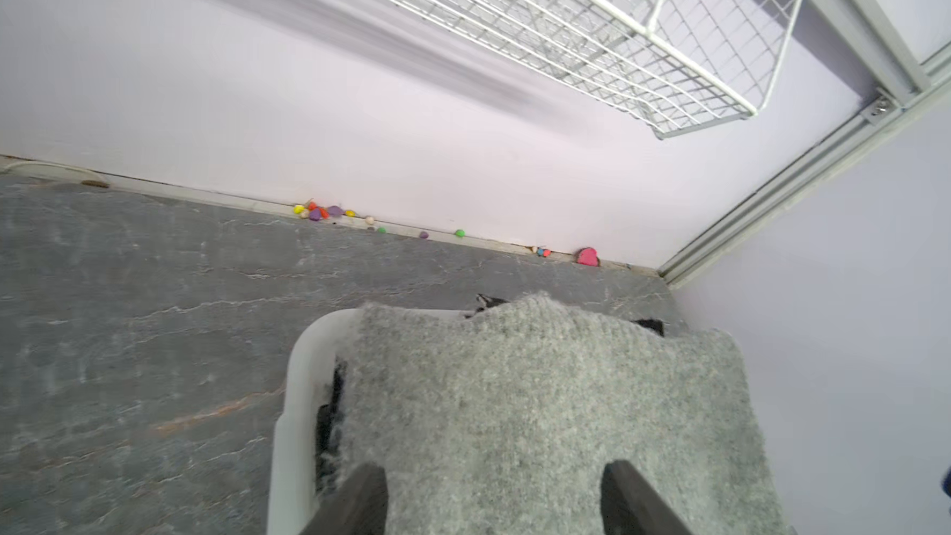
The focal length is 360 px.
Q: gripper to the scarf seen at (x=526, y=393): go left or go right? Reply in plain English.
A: Hmm, right.
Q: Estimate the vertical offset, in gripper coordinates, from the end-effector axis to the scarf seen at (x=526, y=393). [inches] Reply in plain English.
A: The gripper should go 2.6 in down.
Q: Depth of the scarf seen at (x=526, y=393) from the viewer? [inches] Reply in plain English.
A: Around 8.3 in.
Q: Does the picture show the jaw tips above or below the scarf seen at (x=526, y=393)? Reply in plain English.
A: In the picture, the jaw tips are below the scarf seen at (x=526, y=393).
